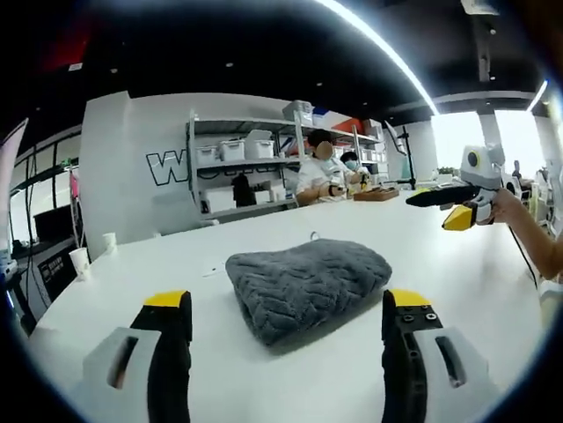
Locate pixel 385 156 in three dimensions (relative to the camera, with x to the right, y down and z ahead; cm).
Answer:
(266.0, -144.7, 425.5)

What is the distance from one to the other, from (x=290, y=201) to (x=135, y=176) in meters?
2.213

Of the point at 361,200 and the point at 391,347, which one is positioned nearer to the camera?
the point at 391,347

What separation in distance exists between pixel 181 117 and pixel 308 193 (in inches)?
87.36

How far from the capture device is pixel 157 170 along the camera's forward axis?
206.6 centimetres

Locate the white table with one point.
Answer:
(457,264)

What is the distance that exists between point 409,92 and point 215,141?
4.125 m

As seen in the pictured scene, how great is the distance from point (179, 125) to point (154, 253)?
7.918 ft

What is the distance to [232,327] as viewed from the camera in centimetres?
19.7

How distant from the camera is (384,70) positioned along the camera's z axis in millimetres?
2181

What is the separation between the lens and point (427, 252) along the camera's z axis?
305mm

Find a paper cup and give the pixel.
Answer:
(79, 260)

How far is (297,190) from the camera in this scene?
5.157 ft

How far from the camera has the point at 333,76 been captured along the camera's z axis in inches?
97.02

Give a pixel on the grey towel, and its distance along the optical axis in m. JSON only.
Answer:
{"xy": [303, 285], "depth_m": 0.199}

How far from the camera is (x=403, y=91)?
9.191 feet

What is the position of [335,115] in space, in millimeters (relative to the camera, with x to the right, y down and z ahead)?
(1194, -2246, 3875)

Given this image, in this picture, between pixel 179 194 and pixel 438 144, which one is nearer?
pixel 179 194

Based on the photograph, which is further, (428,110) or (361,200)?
(428,110)

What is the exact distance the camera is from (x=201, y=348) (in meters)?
0.155
